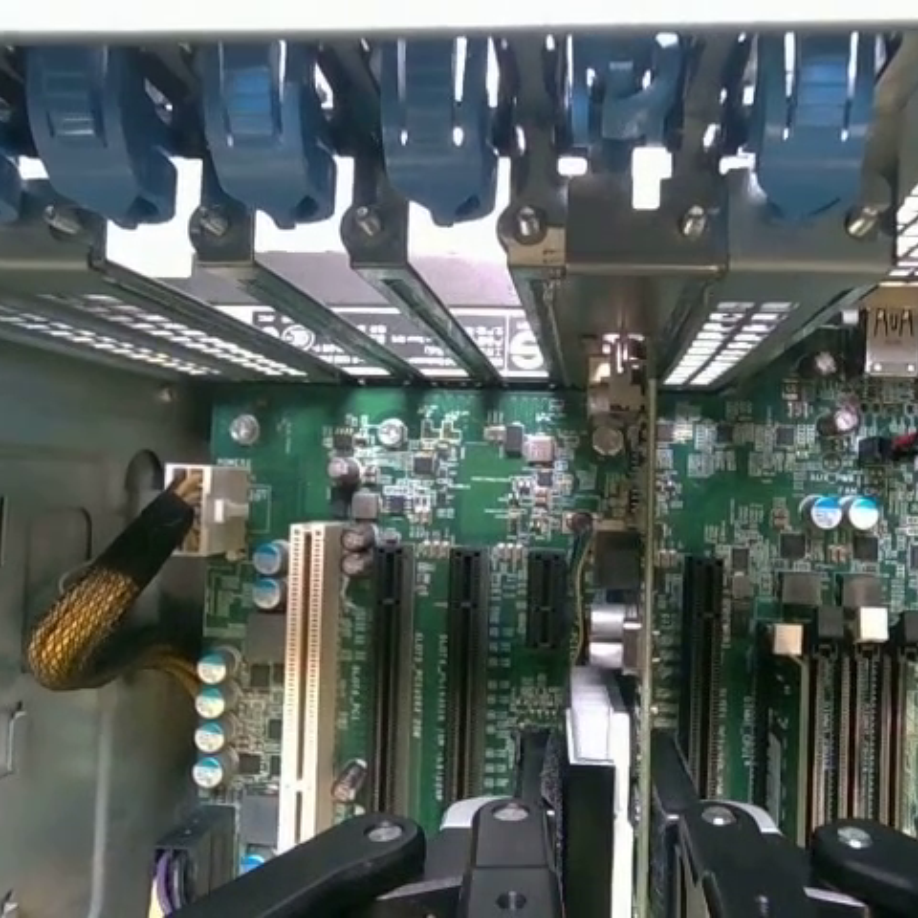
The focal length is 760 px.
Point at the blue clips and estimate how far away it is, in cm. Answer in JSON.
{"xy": [442, 115], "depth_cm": 8.0}
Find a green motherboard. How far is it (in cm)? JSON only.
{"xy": [442, 479], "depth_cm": 20.6}
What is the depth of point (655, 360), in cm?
15.2
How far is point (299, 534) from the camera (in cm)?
19.3
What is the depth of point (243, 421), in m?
0.209
